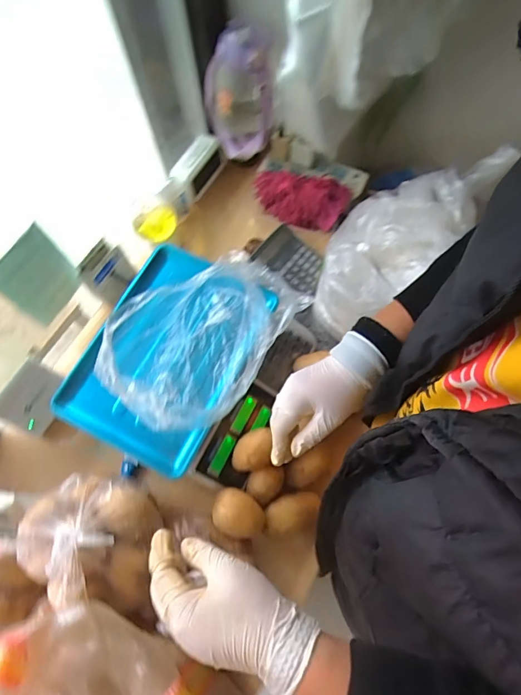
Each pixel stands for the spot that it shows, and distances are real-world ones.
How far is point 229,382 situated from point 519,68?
938 mm

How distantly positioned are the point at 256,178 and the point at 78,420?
0.608m

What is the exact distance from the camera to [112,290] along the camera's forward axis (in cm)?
77.4

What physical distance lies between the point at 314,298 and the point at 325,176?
0.930ft

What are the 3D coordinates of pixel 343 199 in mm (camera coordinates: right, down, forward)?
(169, -303, 835)

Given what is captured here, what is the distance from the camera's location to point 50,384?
0.708 metres

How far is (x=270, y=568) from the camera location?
679 mm

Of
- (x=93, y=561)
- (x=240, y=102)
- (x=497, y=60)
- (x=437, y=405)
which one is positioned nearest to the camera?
(x=437, y=405)

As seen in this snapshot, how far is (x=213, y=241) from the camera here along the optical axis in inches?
36.04

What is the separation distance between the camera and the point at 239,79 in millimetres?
761

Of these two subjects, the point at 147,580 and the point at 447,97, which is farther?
the point at 447,97

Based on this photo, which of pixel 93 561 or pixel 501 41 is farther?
pixel 501 41

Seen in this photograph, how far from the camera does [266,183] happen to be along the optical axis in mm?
860

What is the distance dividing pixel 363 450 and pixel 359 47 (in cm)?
52.1

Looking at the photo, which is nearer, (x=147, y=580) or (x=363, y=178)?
(x=147, y=580)

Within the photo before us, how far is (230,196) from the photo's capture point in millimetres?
901

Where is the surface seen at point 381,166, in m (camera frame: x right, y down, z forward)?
(0.316, -0.474, 1.071)

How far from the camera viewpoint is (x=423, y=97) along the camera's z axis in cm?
92.0

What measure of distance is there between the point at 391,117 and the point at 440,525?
0.968 metres

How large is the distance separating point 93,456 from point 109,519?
15.95 inches

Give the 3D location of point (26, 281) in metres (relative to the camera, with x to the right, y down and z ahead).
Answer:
(-0.378, -0.107, 0.661)

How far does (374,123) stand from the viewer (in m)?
0.944

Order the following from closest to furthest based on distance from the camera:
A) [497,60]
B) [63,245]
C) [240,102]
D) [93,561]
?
[93,561] < [240,102] < [497,60] < [63,245]
